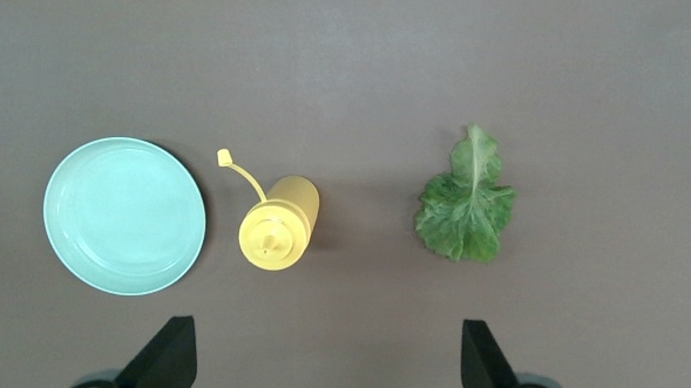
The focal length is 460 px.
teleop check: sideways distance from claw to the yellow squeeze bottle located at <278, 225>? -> Looks like 61 mm left.
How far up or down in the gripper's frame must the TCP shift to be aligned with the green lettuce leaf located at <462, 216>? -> You'd move 47 mm down.
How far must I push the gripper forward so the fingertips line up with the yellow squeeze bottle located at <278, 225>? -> 232 mm from the fingertips.
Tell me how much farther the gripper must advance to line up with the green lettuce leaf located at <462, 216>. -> Approx. 387 mm.
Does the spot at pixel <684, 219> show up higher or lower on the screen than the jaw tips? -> The spot at pixel <684, 219> is higher in the camera image.
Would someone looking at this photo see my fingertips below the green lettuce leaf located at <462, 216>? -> Yes.
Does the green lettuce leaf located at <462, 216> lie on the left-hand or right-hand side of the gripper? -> From what I can see, right.
